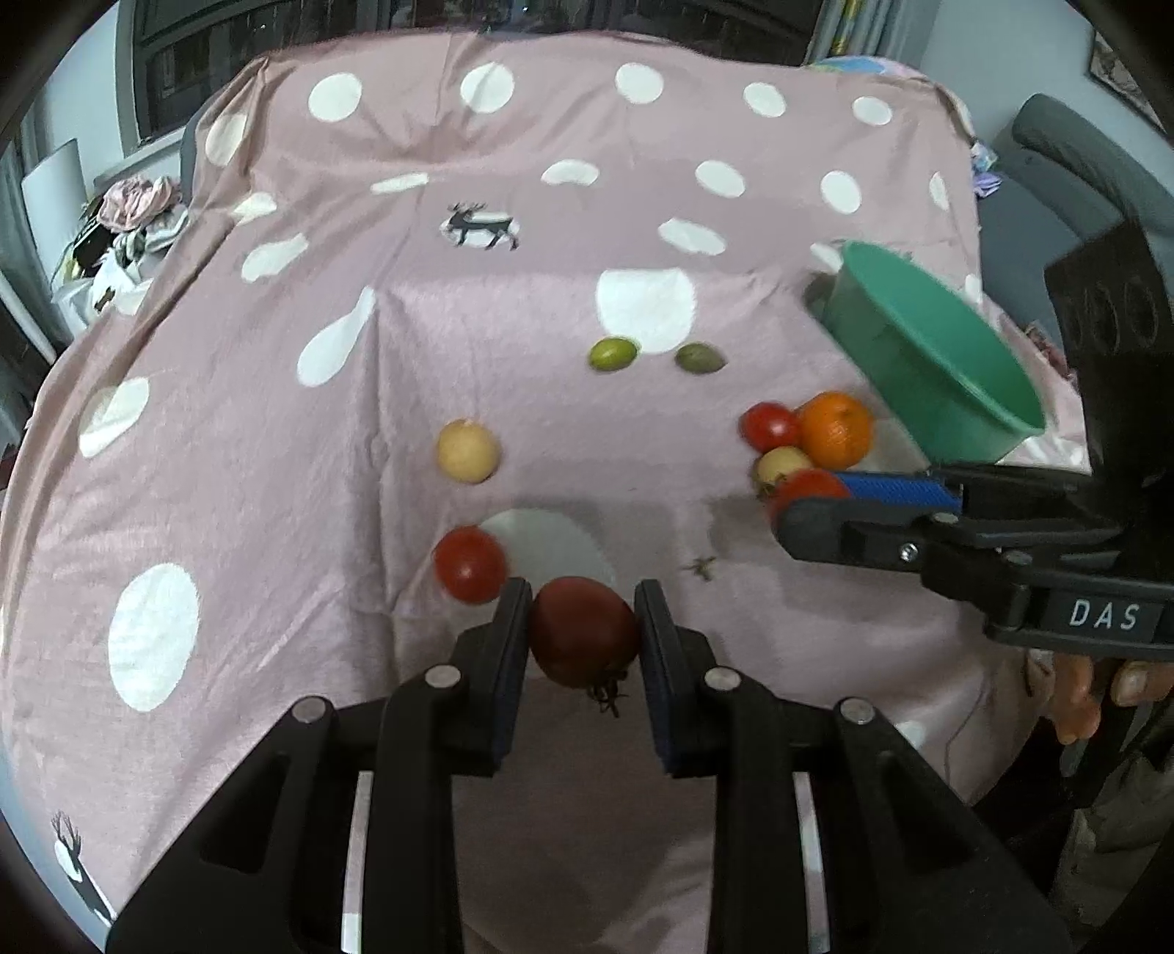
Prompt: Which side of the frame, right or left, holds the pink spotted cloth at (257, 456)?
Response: Left.

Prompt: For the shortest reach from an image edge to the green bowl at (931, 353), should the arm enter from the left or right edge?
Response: Right.

